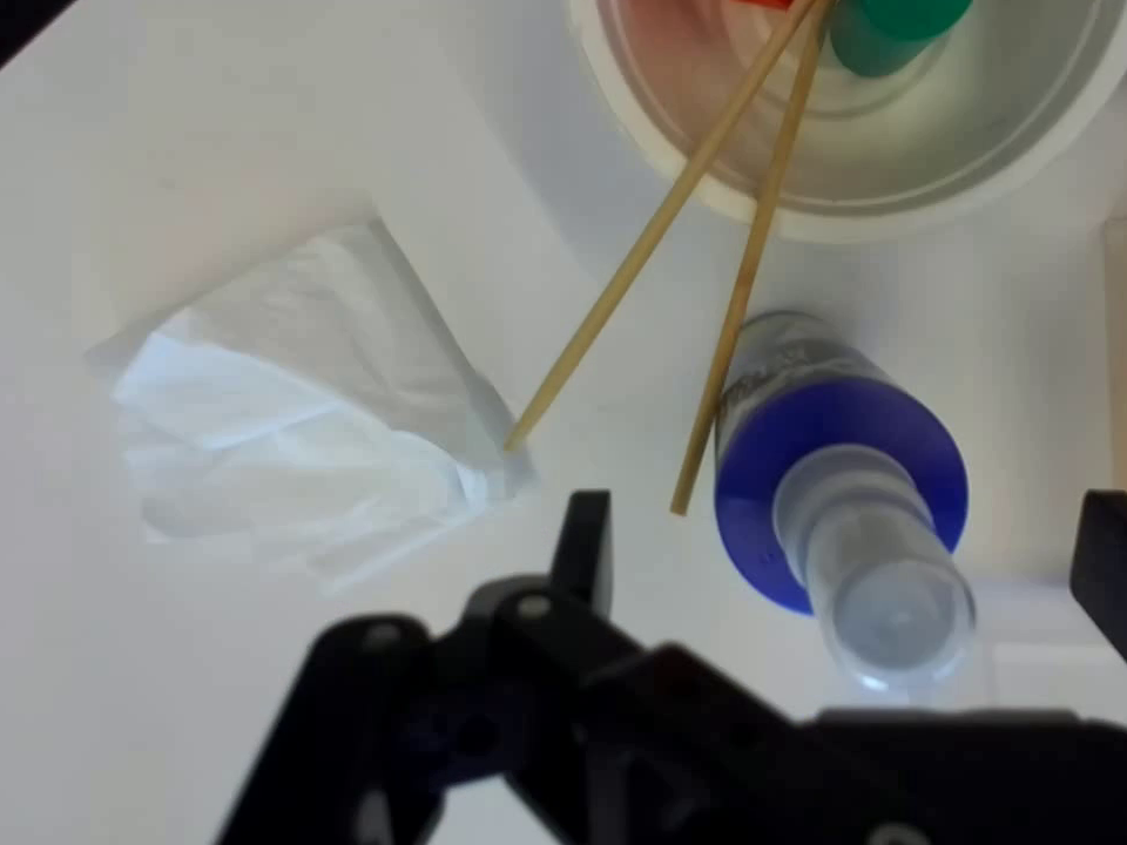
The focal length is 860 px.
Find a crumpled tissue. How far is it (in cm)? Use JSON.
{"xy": [298, 387], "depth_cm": 28.6}
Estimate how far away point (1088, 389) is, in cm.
30.5
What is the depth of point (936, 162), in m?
0.260
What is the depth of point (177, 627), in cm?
33.6
